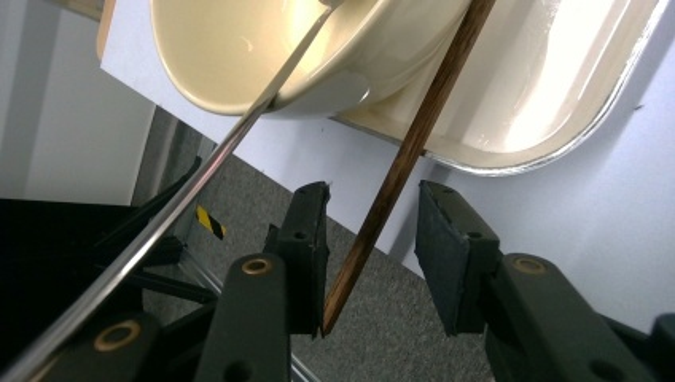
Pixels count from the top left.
[request] distance camera the stick at (406, 156)
[reply] about 0.101 m
[request] For this image, determine the depth of the surface at (296, 89).
[reply] about 0.081 m
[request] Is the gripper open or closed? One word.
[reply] Open
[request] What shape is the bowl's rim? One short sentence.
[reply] The bowl's rim is round.
[request] Tell me the distance from the viewpoint to the surface at (40, 190).
[reply] about 1.141 m
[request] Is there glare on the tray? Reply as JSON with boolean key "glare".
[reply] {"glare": true}
[request] How much distance lies between the surface at (296, 89) and the stick at (406, 156), point to point?
[reply] about 0.038 m
